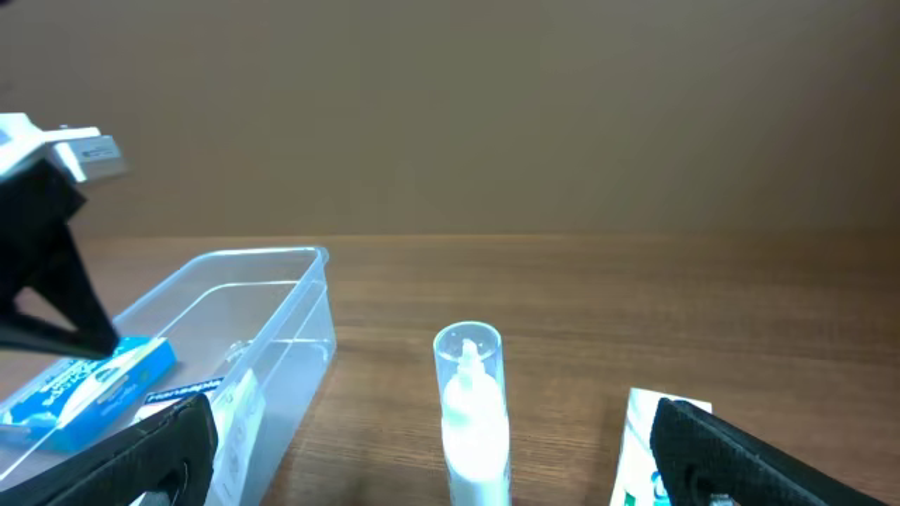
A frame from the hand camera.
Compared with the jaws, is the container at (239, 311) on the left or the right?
left

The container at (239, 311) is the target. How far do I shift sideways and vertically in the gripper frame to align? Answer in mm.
197 mm left, 159 mm down

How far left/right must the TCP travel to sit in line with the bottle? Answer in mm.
5 mm right

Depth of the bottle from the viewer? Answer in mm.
194 mm

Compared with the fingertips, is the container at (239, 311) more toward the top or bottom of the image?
top

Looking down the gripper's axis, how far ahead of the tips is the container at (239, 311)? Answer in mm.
295 mm

